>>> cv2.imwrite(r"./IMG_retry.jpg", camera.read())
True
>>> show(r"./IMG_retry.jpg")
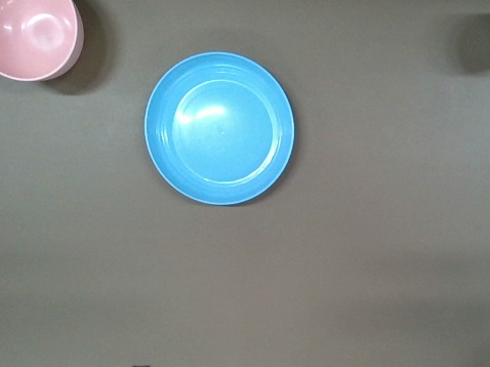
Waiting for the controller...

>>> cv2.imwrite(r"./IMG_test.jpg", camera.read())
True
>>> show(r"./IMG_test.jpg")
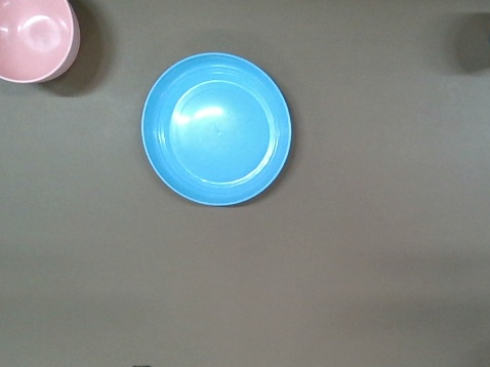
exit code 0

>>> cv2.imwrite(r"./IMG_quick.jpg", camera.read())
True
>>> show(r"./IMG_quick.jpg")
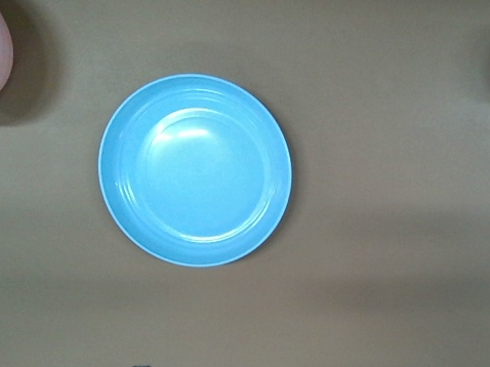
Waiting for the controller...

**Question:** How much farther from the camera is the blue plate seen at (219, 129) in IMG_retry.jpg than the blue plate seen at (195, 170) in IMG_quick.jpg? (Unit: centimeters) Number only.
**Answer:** 11.8

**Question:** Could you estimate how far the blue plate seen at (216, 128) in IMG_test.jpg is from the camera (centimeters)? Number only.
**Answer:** 54.3

